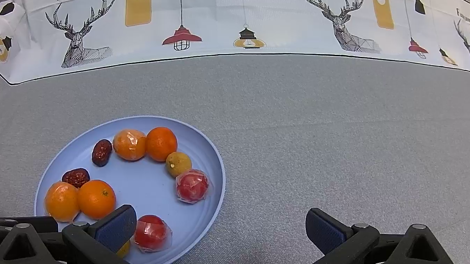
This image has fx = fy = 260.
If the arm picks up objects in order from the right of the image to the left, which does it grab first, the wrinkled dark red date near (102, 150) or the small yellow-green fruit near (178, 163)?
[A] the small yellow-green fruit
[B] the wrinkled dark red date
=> [A]
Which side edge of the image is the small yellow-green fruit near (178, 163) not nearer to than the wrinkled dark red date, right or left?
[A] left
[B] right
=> [A]
